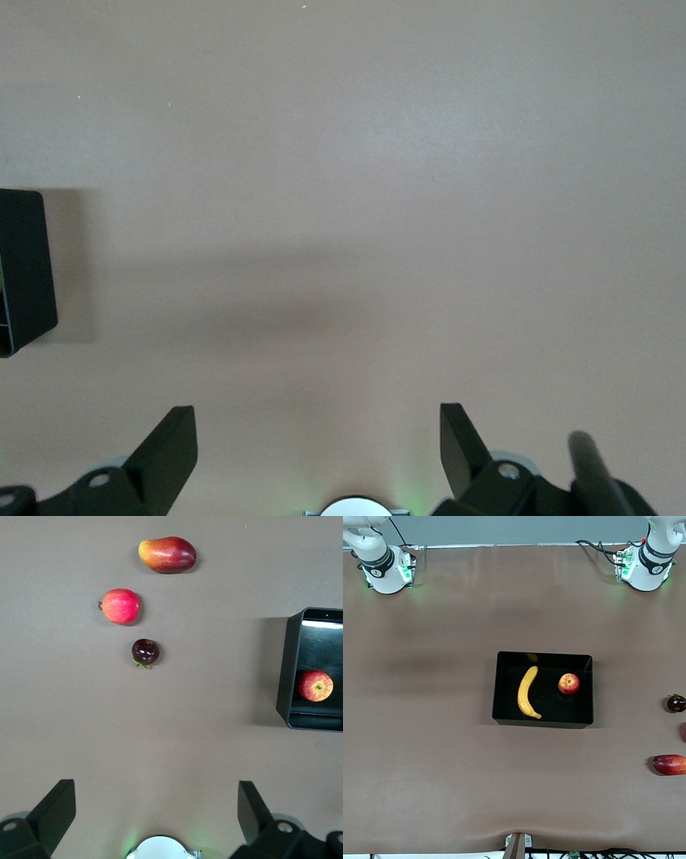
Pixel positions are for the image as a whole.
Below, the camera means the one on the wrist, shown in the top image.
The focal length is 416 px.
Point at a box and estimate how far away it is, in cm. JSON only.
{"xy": [27, 269], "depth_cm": 60.0}
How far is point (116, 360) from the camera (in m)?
0.700
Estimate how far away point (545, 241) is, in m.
0.628
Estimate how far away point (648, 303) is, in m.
0.637
